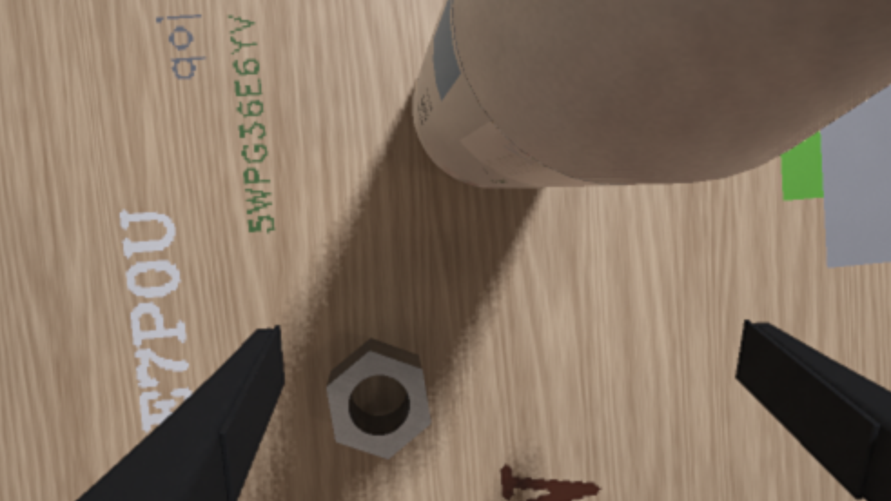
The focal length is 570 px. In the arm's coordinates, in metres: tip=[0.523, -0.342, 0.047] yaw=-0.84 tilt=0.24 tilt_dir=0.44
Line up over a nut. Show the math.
Nut: at (369, 425)
Where the gripper would land: (461, 291)
Gap right in the picture ≈ -0.027 m
Gap up in the picture ≈ -0.035 m
Picture right, in the arm's axes = (cos(yaw), sin(yaw)) = (cos(-0.84), sin(-0.84)) = (0.667, -0.745)
Picture up, in the arm's axes = (-sin(yaw), cos(yaw)) = (0.745, 0.667)
Move = gap right × picture right + gap up × picture up = -0.027 × (0.667, -0.745) + (-0.035) × (0.745, 0.667) = (-0.044, -0.003) m
Goal = tip + move = (0.523, -0.342) + (-0.044, -0.003) = (0.479, -0.345) m
Length of the move = √((-0.044)² + (-0.003)²) = 0.044 m
Lined up before the move (within 0.02 m)? 0.044 ≥ 0.02, so no
